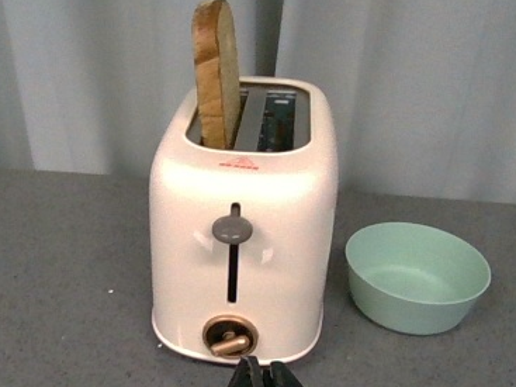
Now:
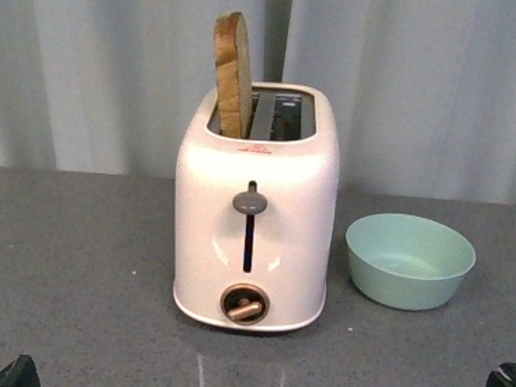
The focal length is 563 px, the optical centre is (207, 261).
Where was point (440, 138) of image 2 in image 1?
[449, 134]
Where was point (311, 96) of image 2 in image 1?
[306, 93]
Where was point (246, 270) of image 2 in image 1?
[231, 301]
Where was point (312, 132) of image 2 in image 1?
[306, 140]
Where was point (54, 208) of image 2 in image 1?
[27, 215]
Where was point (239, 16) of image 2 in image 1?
[223, 4]
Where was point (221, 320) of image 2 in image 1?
[204, 353]
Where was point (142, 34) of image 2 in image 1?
[121, 21]
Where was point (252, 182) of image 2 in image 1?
[235, 204]
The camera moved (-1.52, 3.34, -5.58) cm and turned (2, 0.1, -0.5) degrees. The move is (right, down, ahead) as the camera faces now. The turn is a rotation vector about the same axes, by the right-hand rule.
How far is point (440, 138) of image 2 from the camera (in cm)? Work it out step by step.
In image 1: (449, 134)
Lens distortion: small
Corrected for the turn = (449, 134) rotated by (-2, -0.1, 0.5) degrees = (447, 157)
Parallax in y = 157 - 138 = 19 px
Pixels from centre = 157 - 261 = -104 px
Depth = (focal length * move down - pixels from centre * move ahead) / parallax = (563 * 3.34 - (-104) * (-5.58)) / 19 = (1880.42 - 580.32) / 19 = 1300.1 / 19 = 68.4 cm
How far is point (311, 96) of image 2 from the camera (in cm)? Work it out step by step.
In image 1: (306, 93)
Lens distortion: small
Corrected for the turn = (306, 93) rotated by (-2, -0.1, 0.5) degrees = (305, 115)
Parallax in y = 115 - 96 = 19 px
Pixels from centre = 115 - 261 = -146 px
Depth = (focal length * move down - pixels from centre * move ahead) / parallax = (563 * 3.34 - (-146) * (-5.58)) / 19 = (1880.42 - 814.68) / 19 = 1065.74 / 19 = 56.1 cm
